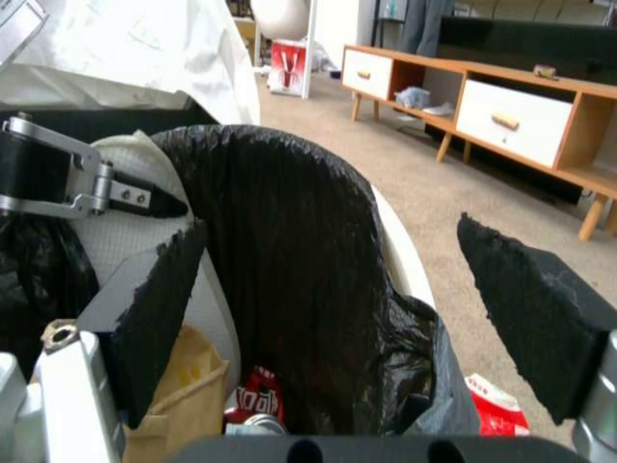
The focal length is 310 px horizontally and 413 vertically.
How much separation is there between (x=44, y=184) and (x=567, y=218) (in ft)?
5.273

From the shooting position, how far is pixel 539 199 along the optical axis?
4.586ft

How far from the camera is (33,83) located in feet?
1.414

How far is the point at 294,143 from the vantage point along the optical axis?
238mm

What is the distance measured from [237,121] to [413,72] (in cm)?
161.2

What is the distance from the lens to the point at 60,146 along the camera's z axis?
0.607ft

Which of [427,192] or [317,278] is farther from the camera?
[427,192]

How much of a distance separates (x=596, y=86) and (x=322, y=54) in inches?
124.89

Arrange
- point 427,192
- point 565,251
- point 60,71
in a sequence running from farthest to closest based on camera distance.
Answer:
point 427,192
point 565,251
point 60,71

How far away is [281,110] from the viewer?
215.9 cm

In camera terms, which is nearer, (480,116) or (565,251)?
(565,251)

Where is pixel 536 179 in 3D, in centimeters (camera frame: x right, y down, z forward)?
(111.8, -18.2, 154.1)

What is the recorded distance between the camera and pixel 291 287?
28.0cm

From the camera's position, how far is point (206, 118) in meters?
0.531

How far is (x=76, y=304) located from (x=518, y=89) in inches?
61.15

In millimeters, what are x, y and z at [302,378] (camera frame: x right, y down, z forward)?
(-7, 110, 308)

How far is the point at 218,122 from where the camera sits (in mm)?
527

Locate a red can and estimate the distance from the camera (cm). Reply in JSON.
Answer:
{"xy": [258, 399], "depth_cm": 32.8}
